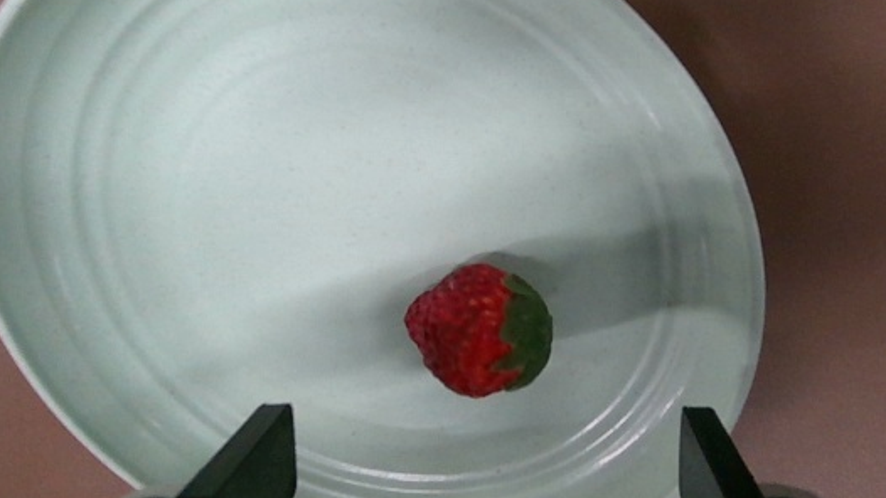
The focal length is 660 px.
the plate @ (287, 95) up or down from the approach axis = Up.
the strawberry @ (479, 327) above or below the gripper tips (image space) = Above.
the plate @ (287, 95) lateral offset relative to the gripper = 0.051 meters left.
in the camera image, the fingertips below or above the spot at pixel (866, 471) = Above.
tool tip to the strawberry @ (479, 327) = 0.029 meters.
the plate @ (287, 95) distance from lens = 0.163 meters.
